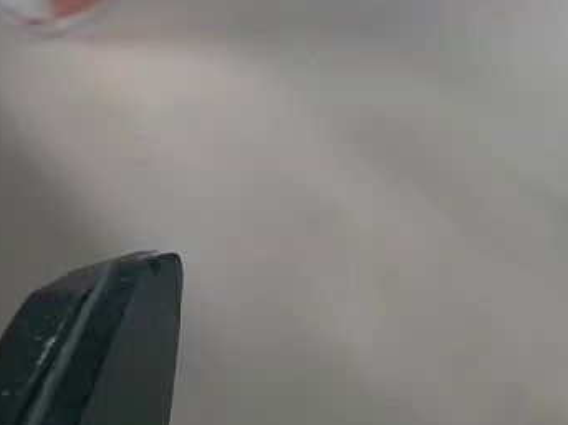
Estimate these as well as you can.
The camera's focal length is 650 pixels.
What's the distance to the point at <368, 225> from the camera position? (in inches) 7.1 inches.
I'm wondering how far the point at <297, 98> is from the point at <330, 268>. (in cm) 7.2 centimetres.
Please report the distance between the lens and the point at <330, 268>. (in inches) 6.8 inches.
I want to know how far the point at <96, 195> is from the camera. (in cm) 20.6 centimetres.
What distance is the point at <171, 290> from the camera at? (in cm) 9.3 centimetres.
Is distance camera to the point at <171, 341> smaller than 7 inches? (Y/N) Y.
